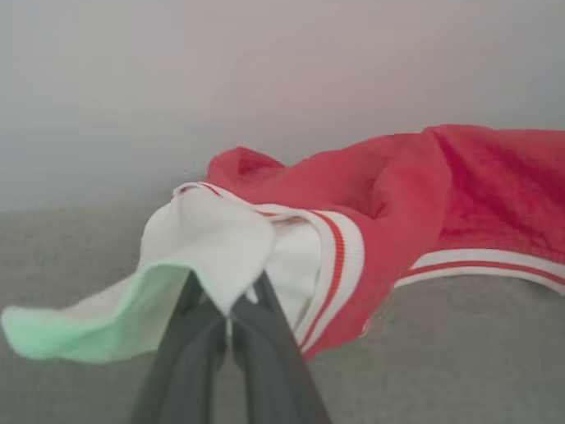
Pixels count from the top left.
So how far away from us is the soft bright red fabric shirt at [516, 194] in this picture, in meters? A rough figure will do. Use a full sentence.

The soft bright red fabric shirt at [516, 194] lies at roughly 0.24 meters from the camera.

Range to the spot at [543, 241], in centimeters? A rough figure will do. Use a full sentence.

In camera coordinates, the spot at [543, 241] has a depth of 24 centimeters.

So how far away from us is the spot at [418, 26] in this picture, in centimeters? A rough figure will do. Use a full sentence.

The depth of the spot at [418, 26] is 38 centimeters.

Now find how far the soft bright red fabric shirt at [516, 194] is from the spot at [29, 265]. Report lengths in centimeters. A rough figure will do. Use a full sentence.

The spot at [29, 265] and the soft bright red fabric shirt at [516, 194] sit about 28 centimeters from each other.

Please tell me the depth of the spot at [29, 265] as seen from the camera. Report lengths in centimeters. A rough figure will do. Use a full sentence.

The z-distance from the camera to the spot at [29, 265] is 23 centimeters.

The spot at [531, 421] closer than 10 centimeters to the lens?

no

